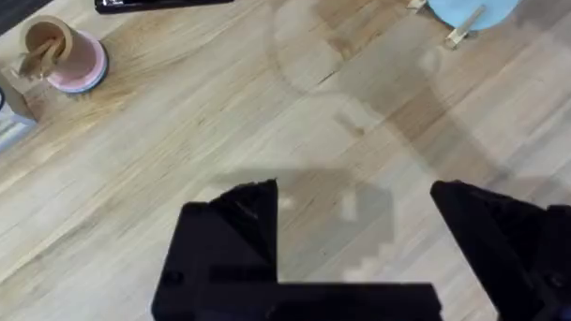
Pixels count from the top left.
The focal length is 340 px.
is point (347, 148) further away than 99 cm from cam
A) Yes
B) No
B)
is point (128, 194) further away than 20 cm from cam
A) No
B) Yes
B)
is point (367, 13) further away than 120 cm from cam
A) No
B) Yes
A)
